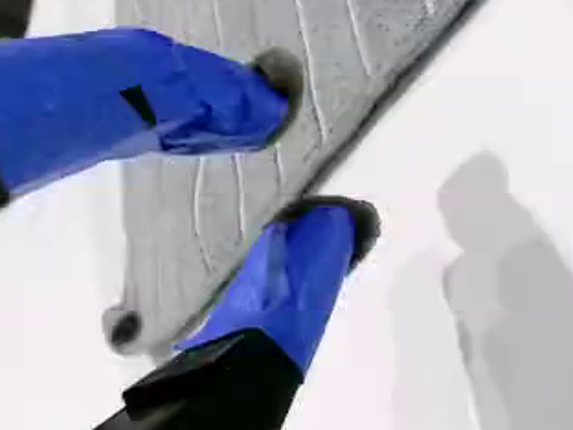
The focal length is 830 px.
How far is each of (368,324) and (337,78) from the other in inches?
2.50

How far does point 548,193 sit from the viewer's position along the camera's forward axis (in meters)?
0.142

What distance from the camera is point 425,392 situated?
0.169 m

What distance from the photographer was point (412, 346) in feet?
0.574

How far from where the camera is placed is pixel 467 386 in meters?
0.158

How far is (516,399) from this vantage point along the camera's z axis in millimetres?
146

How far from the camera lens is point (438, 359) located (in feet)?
0.546

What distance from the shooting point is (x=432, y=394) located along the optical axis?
16.8cm

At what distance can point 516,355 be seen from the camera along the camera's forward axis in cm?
14.7

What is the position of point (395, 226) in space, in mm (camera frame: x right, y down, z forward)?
(24, 3, 184)

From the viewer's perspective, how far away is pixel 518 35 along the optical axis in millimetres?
151

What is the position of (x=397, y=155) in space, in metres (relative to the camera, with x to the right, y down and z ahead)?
(0.025, -0.013, 0.187)

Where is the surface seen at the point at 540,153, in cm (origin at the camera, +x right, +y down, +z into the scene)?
(4.5, -1.1, 14.4)

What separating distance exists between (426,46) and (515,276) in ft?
0.189
